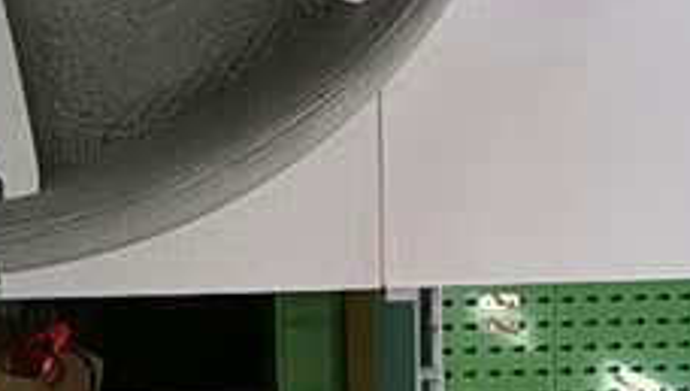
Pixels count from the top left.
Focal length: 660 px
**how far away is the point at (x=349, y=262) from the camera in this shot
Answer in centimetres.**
42.6 cm

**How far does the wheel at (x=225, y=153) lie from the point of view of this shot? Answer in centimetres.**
12.9 cm

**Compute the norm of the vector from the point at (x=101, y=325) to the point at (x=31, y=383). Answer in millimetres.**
582 mm

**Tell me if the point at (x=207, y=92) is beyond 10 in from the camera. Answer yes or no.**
no

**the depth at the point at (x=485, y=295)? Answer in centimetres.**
134.2 cm

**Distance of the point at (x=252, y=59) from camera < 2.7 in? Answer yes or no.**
no

